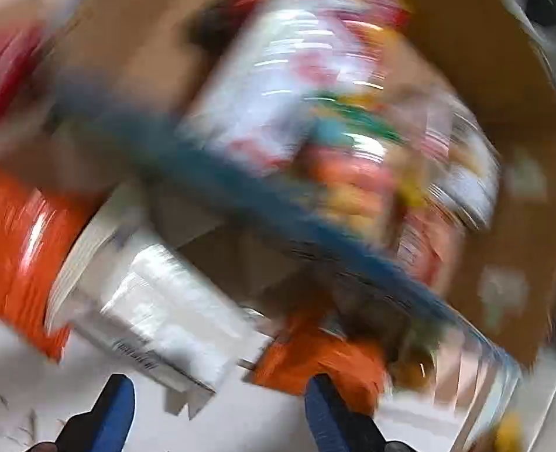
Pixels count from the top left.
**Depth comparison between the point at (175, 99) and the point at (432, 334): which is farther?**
The point at (432, 334) is deeper.

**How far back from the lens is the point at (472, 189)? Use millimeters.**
It's 286 millimeters away.

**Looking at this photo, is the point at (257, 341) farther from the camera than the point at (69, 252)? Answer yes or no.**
yes

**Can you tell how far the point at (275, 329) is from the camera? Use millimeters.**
I'd say 222 millimeters.

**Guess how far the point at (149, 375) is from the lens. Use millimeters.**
Close to 182 millimeters.

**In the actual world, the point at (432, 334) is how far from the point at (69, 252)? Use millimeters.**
Somewhere around 292 millimeters.

